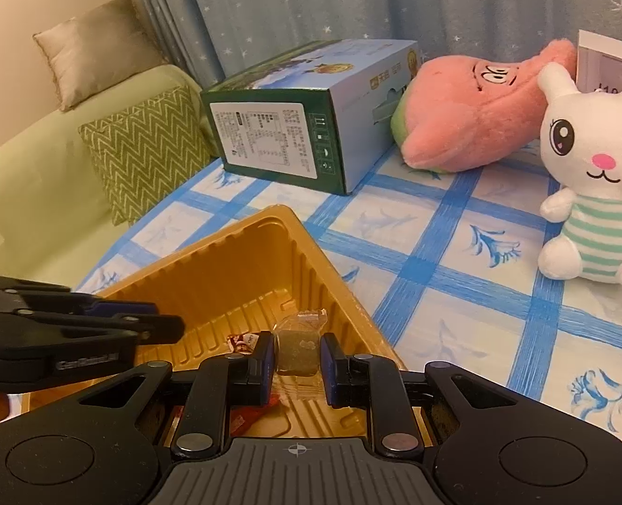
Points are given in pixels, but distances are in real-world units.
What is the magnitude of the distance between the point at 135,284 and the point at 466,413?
0.265m

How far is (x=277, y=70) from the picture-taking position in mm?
403

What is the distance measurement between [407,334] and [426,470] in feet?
0.700

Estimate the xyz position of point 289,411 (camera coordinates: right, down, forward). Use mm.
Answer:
(-14, 111, 228)

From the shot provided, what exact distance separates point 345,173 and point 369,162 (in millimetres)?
53

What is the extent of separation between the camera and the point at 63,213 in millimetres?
1012

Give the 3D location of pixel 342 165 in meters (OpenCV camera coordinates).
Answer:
(0.034, -0.093, 0.367)

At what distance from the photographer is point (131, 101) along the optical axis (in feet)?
3.316

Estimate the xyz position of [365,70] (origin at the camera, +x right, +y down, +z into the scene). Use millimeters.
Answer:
(63, -204, 352)

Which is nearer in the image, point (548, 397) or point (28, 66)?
point (548, 397)

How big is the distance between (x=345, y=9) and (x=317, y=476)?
756 millimetres

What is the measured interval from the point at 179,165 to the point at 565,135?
3.575 ft

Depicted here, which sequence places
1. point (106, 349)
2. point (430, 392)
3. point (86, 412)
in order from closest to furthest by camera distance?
point (86, 412), point (430, 392), point (106, 349)

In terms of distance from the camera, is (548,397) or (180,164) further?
(180,164)

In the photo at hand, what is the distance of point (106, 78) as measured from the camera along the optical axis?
996mm

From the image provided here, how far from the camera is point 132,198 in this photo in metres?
1.015

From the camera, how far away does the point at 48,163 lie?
91.0 centimetres

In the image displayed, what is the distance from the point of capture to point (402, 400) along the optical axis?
7.3cm

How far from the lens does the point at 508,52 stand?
0.448 metres

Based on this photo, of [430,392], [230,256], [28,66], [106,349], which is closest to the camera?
[430,392]

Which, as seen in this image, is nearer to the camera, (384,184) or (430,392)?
(430,392)

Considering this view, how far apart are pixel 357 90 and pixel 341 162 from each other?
3.28 inches

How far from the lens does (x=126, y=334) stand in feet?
0.489
